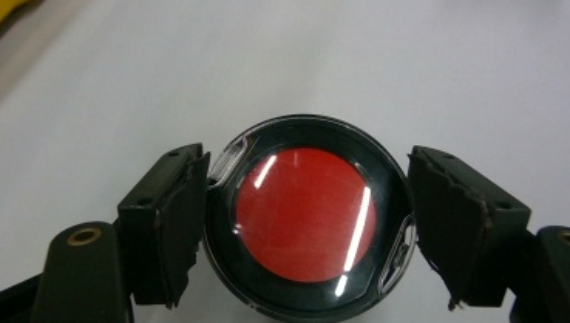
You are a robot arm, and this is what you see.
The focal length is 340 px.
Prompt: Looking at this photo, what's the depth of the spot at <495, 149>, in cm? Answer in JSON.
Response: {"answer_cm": 16.5}

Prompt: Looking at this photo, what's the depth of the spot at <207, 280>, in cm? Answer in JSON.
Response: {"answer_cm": 13.6}

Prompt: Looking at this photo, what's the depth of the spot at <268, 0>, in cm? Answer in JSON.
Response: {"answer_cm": 20.4}

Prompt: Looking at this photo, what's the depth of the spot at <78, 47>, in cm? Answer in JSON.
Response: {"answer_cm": 18.5}

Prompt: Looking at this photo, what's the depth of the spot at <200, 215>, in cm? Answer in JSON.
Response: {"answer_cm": 8.4}

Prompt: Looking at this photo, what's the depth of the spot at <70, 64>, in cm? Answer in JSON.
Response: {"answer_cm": 18.0}

